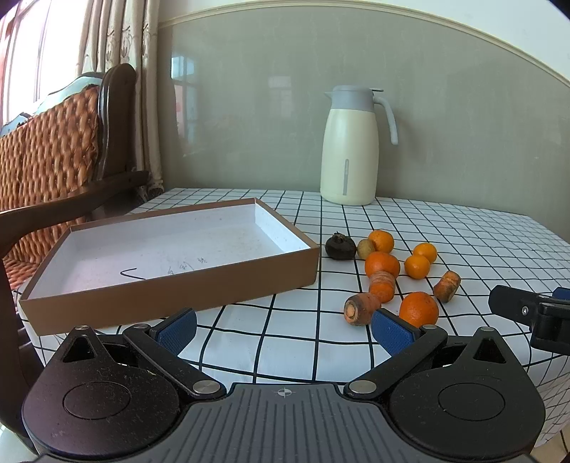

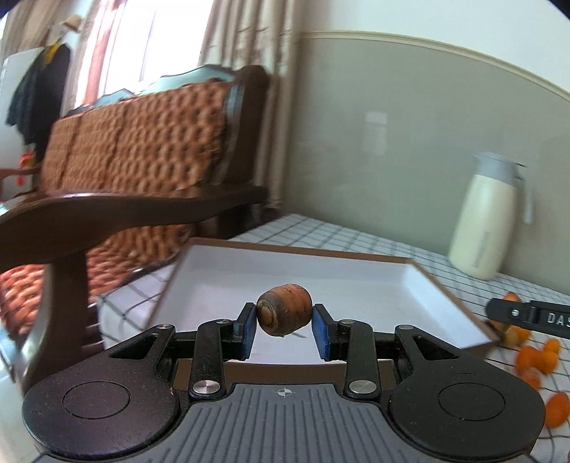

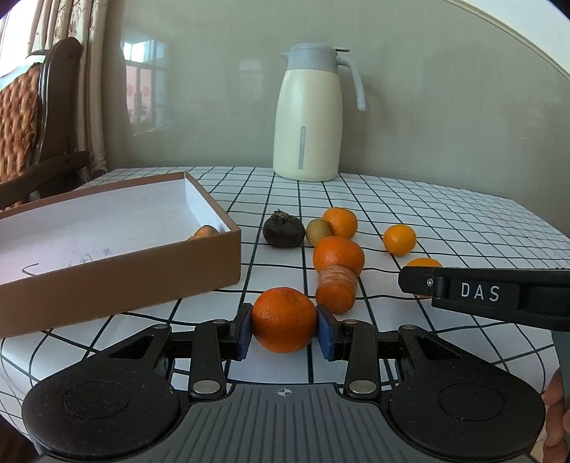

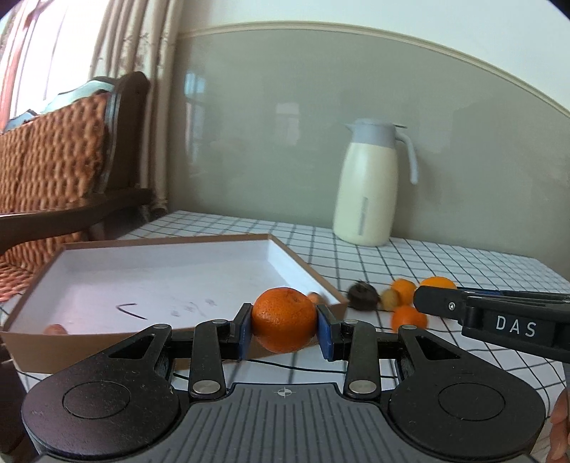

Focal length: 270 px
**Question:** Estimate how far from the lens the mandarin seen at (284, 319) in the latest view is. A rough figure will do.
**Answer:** Approx. 123 millimeters

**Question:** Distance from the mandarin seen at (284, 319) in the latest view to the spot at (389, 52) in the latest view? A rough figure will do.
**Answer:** Approx. 740 millimeters

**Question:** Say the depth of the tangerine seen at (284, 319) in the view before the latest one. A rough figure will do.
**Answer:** Approx. 122 millimeters

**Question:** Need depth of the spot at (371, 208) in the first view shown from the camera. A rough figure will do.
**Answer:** Approx. 572 millimeters

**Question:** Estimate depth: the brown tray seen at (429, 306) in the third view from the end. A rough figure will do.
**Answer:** Approx. 327 millimeters

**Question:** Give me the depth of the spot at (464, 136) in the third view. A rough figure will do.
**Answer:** Approx. 544 millimeters

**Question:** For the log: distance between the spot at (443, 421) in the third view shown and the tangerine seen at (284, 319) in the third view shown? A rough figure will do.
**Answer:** Approx. 88 millimeters

